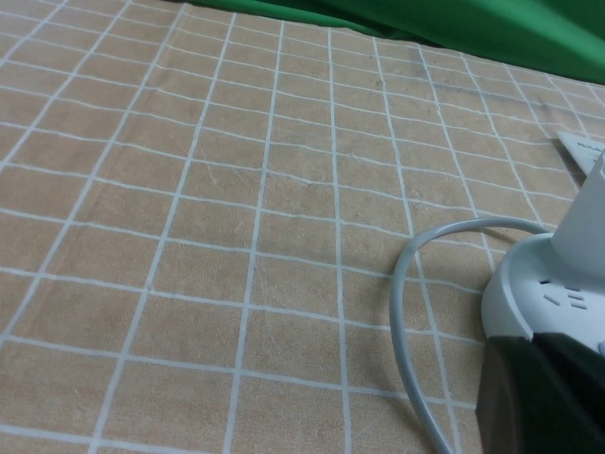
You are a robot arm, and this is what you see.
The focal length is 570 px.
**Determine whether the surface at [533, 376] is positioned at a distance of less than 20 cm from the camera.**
Yes

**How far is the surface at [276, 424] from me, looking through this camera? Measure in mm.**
Around 241 mm.

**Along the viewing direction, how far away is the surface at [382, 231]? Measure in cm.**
Roughly 35.7 cm from the viewpoint.

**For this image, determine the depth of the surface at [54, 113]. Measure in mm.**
Looks like 398 mm.

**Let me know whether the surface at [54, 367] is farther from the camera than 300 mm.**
No

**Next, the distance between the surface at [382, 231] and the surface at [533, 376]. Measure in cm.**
Estimated: 26.0 cm.

